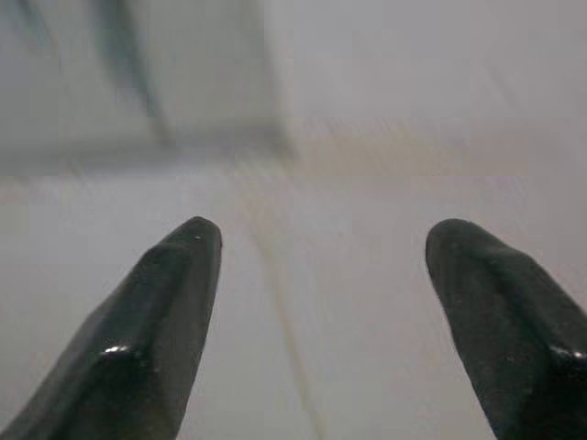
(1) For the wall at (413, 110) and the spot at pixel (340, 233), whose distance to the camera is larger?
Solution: the spot at pixel (340, 233)
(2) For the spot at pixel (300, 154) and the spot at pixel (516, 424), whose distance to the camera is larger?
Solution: the spot at pixel (300, 154)
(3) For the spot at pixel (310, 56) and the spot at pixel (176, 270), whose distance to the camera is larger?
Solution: the spot at pixel (310, 56)
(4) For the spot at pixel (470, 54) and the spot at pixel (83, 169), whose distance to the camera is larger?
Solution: the spot at pixel (83, 169)
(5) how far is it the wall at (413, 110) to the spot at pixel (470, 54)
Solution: 0.029 m
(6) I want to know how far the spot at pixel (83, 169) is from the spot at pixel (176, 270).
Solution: 0.200 m
